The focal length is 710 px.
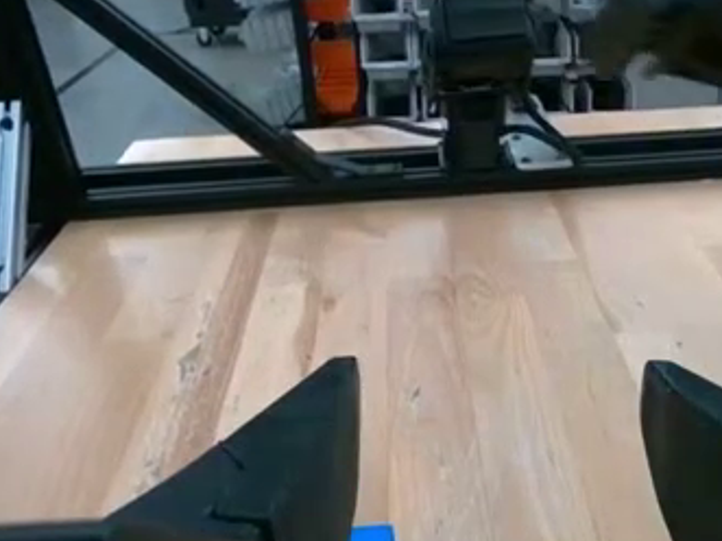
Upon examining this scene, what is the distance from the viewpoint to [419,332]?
0.45 metres

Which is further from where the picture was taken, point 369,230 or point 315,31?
point 315,31

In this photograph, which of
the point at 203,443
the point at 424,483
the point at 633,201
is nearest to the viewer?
the point at 424,483

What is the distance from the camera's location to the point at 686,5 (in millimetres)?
243

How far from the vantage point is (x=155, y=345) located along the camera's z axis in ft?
1.53

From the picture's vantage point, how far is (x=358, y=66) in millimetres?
2442

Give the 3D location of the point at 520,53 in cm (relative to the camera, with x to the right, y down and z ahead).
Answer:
(12.7, -17.2, 54.7)

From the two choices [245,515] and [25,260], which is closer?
[245,515]

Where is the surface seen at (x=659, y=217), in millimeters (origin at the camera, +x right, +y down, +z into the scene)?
(241, -43, 542)

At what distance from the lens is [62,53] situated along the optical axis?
4.04 meters

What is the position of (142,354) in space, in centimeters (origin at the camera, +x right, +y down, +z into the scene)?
(-13.5, 5.3, 46.0)

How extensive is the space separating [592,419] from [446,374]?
8.8 centimetres

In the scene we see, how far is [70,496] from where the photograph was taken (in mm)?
365

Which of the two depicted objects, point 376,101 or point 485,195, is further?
point 376,101

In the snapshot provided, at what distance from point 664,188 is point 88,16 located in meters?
0.48

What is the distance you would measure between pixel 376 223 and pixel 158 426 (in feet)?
0.81

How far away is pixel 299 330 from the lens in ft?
1.52

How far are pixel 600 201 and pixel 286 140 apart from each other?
0.27 m

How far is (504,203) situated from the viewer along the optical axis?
1.922ft

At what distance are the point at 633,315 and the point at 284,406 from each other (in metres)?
0.39

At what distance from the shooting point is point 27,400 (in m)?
0.43

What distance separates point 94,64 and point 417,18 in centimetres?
238.2

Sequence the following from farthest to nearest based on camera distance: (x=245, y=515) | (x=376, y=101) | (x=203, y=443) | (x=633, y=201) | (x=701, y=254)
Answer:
(x=376, y=101) → (x=633, y=201) → (x=701, y=254) → (x=203, y=443) → (x=245, y=515)
